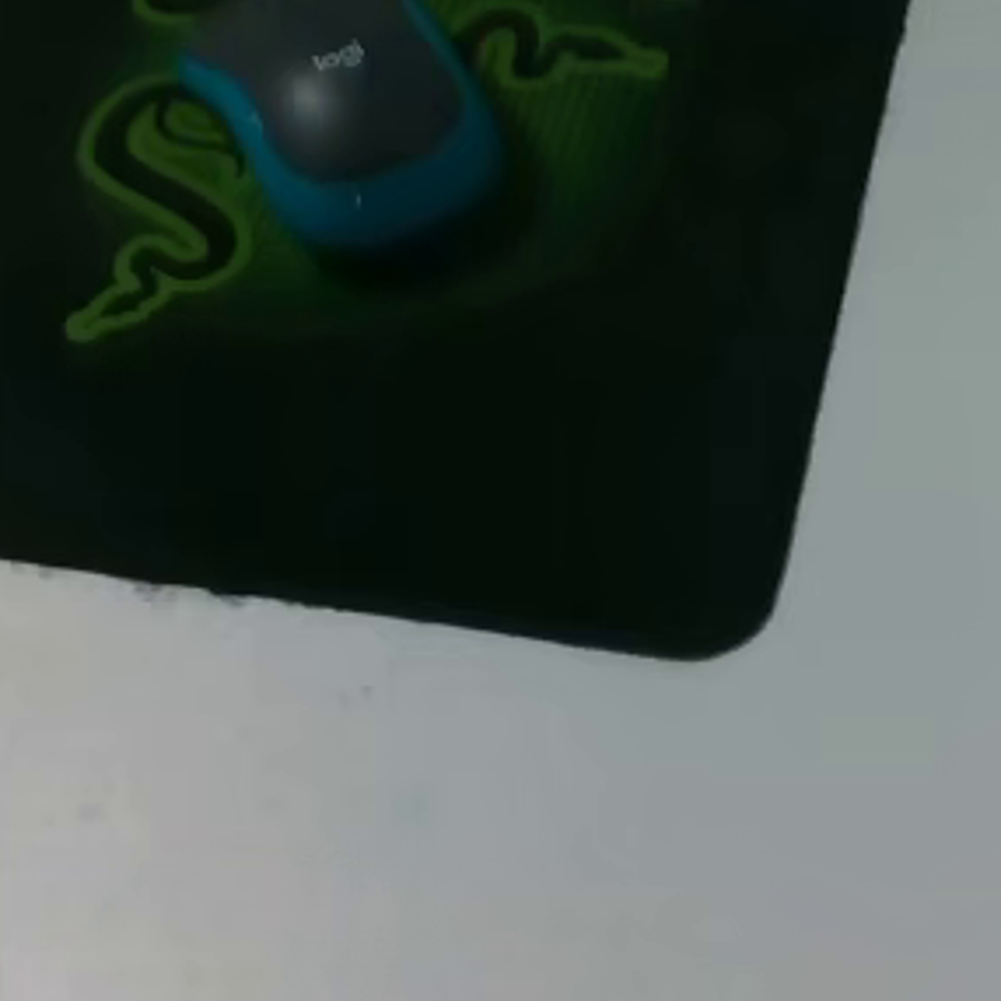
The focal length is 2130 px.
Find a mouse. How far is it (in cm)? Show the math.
Position in the image: (365, 127)
Edges: (254, 172), (447, 33)
Size in the image = √((447 - 254)² + (172 - 33)²) = 238 px
Actual size ≈ 5.4 cm
Distance = focal length · actual size / size in the image = 2130 · 5.4 / 238 = 48.3 cm
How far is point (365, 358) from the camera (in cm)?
46.5
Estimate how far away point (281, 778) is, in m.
0.406
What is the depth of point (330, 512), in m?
0.442
